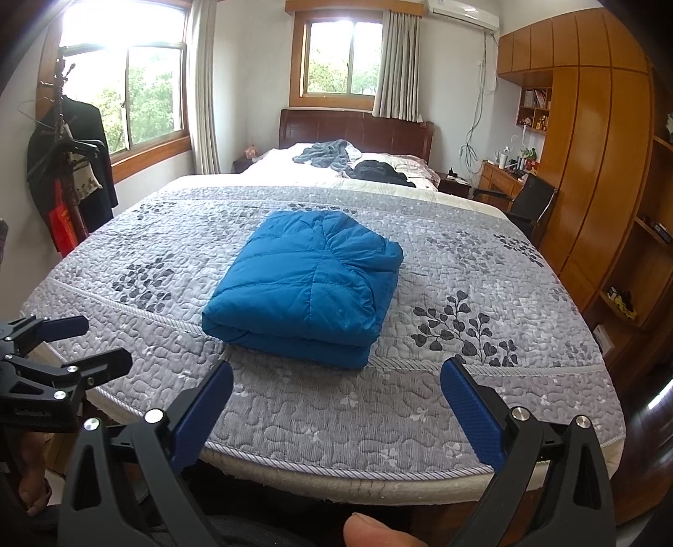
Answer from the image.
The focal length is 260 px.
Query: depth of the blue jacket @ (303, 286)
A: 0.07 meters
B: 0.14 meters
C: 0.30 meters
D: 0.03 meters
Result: C
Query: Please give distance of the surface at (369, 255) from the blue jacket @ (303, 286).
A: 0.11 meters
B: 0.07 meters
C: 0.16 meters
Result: A
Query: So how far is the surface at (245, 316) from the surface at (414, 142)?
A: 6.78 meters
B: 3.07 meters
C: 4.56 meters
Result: B
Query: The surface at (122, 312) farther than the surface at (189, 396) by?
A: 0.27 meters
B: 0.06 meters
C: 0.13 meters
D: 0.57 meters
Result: A
